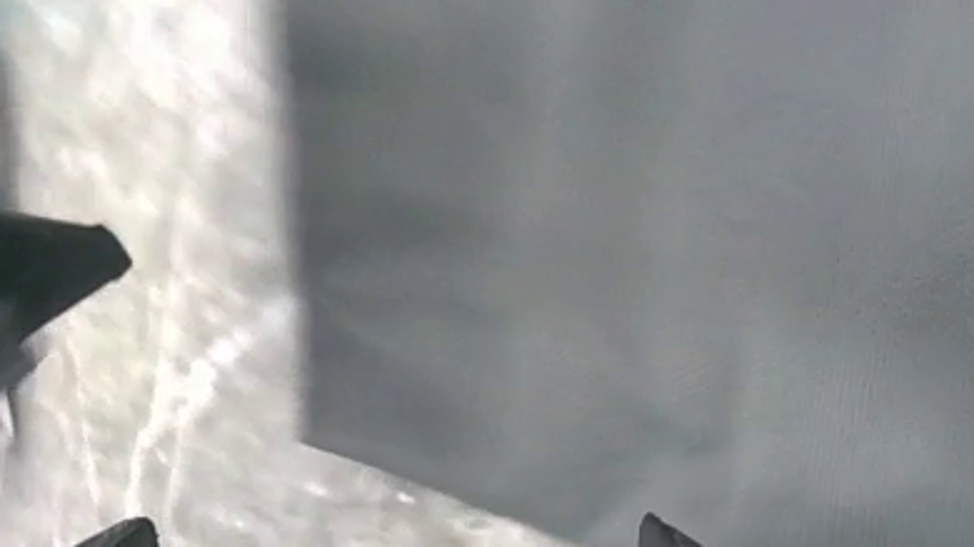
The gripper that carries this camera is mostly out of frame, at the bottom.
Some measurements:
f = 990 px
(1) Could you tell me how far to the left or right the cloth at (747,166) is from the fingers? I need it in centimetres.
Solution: right: 7.6
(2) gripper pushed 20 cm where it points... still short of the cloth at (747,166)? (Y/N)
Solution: N.
